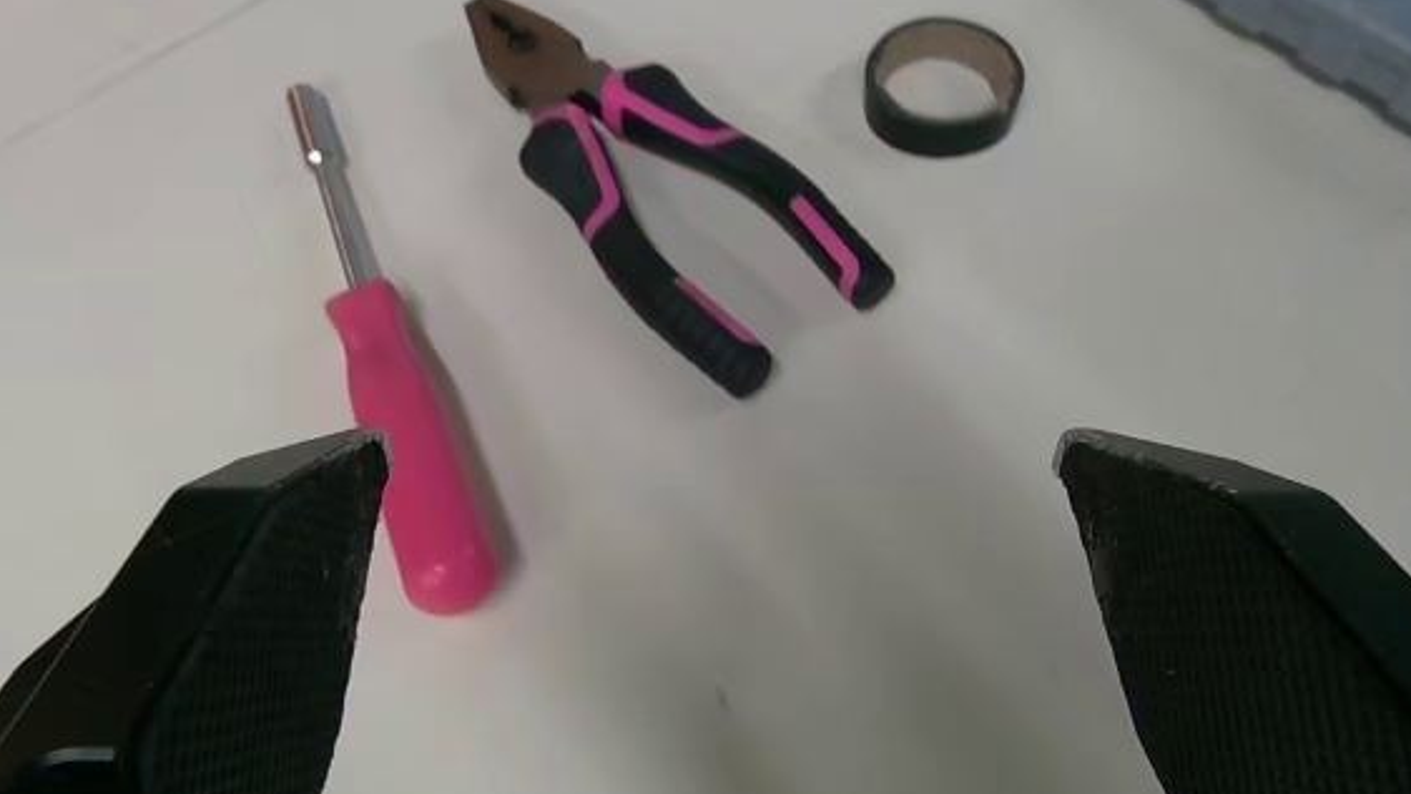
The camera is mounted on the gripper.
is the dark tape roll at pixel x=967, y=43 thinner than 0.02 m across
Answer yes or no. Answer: No.
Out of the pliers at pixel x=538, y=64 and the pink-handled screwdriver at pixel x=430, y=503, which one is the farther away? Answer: The pliers.
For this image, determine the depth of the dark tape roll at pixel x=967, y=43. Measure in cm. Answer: ~27.3 cm.
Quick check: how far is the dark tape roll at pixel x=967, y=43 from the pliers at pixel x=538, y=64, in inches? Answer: ~4.7 in.
